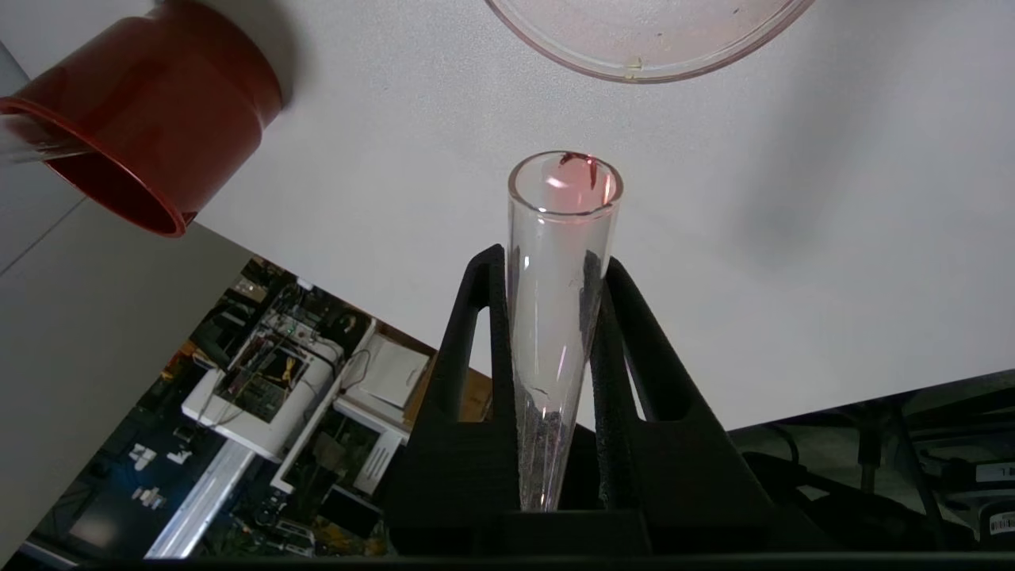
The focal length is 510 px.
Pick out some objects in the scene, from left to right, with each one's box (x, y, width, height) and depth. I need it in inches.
1. red plastic cup: [0, 0, 282, 236], 8.8 in
2. white electronic device: [182, 315, 161, 147], 103.2 in
3. white electronic device: [350, 335, 79, 76], 107.1 in
4. clear petri dish: [487, 0, 326, 83], 5.5 in

